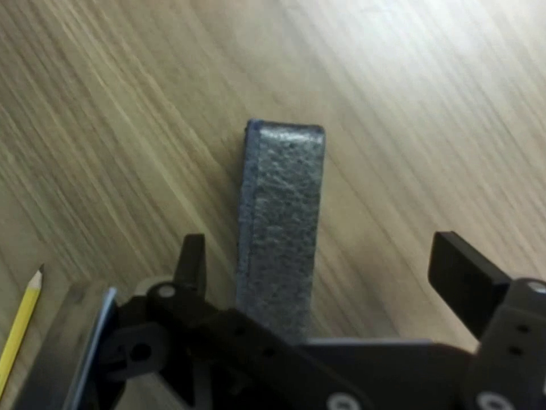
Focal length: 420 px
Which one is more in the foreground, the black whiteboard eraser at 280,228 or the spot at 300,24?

black whiteboard eraser at 280,228

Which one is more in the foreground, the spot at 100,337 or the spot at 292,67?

spot at 100,337

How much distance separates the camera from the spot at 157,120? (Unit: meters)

0.202

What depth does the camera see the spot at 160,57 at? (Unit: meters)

0.198

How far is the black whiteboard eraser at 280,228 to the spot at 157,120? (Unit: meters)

0.089

